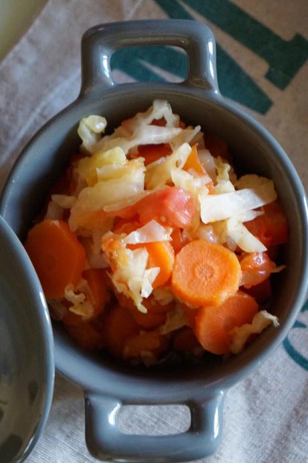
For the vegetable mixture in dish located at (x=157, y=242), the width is 9 centimetres.
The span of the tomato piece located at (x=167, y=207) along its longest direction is 2 centimetres.
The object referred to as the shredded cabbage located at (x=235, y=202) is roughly 3 centimetres long.
